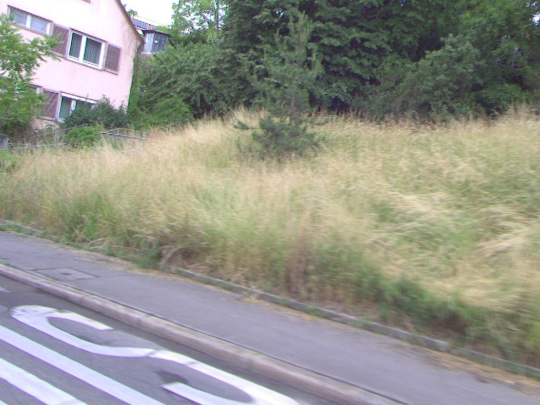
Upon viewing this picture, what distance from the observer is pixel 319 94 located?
2290 centimetres

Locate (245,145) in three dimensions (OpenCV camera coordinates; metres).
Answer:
(-0.76, -1.80, 16.96)

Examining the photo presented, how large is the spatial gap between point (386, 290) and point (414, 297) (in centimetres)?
44

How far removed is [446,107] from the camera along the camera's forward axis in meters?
21.2

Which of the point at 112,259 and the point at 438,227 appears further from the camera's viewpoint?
the point at 112,259

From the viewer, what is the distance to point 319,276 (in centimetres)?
677

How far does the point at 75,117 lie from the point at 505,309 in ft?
79.1

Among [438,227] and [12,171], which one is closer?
[438,227]

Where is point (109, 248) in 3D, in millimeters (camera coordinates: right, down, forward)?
(-2766, 780, 9414)

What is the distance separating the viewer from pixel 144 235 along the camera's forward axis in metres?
8.40

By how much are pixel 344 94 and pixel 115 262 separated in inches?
712

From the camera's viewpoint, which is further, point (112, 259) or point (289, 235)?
point (112, 259)

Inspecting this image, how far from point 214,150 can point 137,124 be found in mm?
13592

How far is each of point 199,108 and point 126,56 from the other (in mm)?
6002

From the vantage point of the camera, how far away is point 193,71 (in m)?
35.2

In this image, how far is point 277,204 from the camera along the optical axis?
28.6 ft

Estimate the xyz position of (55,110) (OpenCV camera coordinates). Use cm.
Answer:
(-993, -419, 2562)

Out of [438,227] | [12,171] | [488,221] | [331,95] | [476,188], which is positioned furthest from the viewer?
[331,95]

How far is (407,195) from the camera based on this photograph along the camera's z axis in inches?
367

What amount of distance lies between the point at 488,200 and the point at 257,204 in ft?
15.5

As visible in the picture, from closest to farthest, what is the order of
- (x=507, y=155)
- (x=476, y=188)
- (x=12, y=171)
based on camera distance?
(x=476, y=188)
(x=507, y=155)
(x=12, y=171)

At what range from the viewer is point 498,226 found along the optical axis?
8.74 metres

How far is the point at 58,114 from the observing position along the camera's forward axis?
25868 mm
